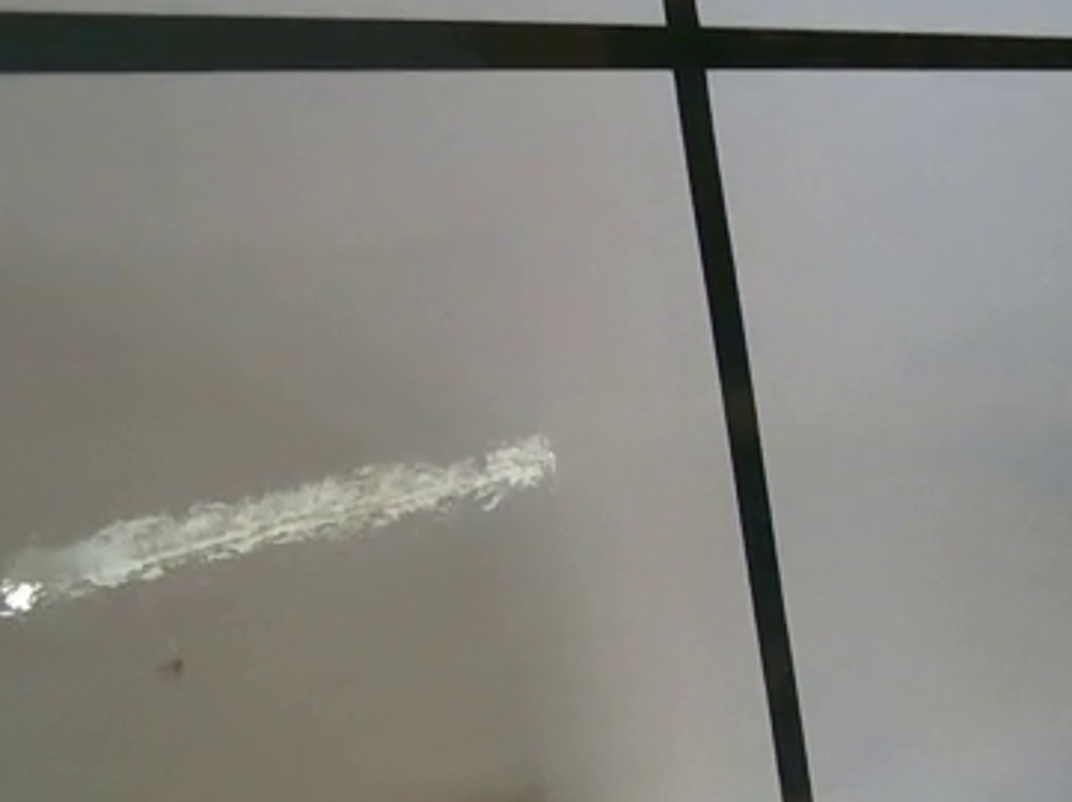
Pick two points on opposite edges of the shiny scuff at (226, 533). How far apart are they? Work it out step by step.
Physical size ≈ 4.3 cm
Opposite edges: (0, 584), (556, 459)
Size in pixels = √((556 − 0)² + (584 − 459)²) = 570 px
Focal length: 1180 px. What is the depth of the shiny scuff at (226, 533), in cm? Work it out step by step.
Depth = focal length × physical size / size in pixels = 1180 × 4.3 / 570 = 8.9 cm
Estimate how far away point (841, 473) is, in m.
0.12
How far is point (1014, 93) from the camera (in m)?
0.13
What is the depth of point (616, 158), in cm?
10.2
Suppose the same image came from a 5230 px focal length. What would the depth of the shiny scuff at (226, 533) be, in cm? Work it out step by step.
Depth = focal length × physical size / size in pixels = 5230 × 4.3 / 570 = 39.5 cm
